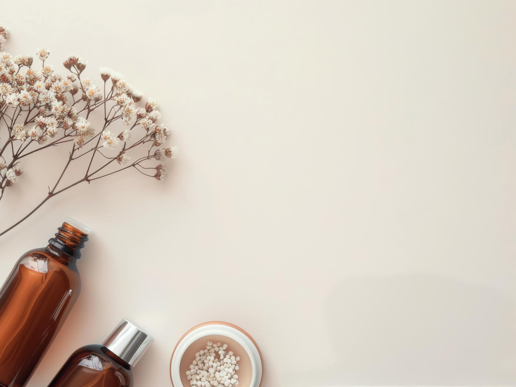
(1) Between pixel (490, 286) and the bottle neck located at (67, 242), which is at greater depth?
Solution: Pixel (490, 286)
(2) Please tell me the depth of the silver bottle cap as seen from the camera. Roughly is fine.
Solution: Around 24 cm
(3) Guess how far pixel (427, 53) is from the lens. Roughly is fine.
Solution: Around 27 cm
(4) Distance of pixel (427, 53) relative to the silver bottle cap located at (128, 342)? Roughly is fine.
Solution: Around 24 cm
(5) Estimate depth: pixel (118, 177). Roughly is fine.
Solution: Around 26 cm
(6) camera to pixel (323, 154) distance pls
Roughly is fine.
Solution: Around 27 cm
